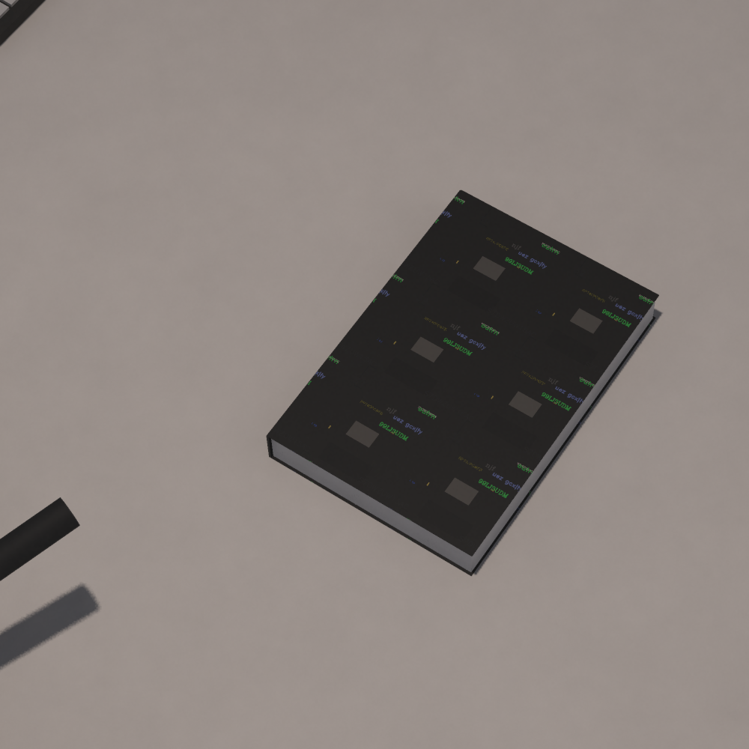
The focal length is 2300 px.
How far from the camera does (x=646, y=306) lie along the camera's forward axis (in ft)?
5.410

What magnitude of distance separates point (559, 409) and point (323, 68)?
0.371 m

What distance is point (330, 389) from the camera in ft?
5.315

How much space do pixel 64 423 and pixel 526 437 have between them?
332mm

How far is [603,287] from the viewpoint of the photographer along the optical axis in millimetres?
1658

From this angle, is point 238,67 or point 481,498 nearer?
point 481,498

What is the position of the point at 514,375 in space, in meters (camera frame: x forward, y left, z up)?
(1.622, -0.099, -0.001)

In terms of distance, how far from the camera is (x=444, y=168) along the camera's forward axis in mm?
1754

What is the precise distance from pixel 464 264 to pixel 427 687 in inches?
12.61

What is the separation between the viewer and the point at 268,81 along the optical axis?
70.87 inches

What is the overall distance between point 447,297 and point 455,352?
0.046m

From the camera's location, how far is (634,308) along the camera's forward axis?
164.8 centimetres

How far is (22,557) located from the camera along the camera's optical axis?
1447 mm

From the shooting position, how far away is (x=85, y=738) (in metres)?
1.525

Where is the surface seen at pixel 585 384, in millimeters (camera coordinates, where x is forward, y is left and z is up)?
(1617, -148, -7)

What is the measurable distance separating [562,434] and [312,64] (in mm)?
391

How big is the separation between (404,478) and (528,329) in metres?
0.149

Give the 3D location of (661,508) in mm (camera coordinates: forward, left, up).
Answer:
(1602, -200, -94)

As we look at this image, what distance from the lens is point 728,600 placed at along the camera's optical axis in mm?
1565

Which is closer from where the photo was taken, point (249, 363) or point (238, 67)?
point (249, 363)
